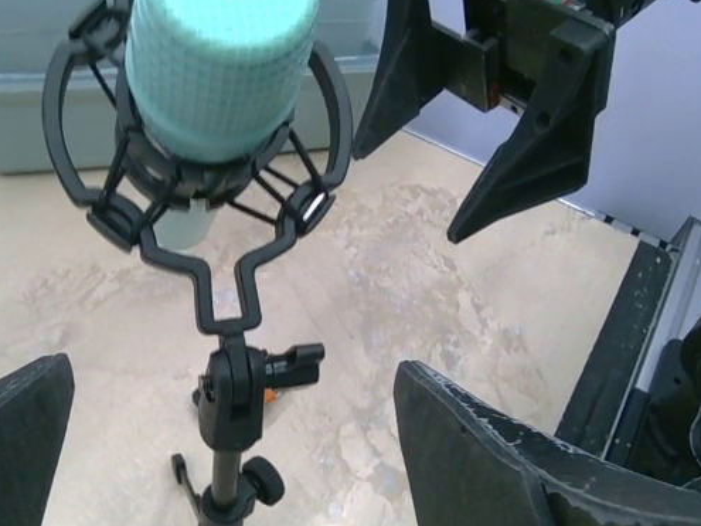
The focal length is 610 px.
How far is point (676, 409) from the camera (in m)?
0.45
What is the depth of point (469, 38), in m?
0.36
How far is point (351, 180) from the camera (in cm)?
66.5
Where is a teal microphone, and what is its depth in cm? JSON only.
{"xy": [223, 19], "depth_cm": 12.2}
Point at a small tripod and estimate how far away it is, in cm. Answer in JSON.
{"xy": [248, 372], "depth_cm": 18.1}
